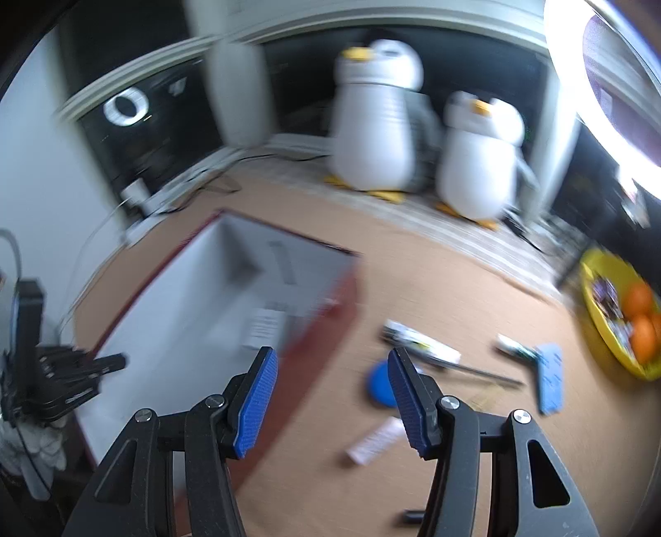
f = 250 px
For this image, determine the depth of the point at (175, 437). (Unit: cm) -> 5.9 cm
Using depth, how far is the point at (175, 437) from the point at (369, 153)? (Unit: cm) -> 41.5 cm
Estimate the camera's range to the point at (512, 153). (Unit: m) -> 0.260 m
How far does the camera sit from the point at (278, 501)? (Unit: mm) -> 177 mm
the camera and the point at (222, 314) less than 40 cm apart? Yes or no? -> yes
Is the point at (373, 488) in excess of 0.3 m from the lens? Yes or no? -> no
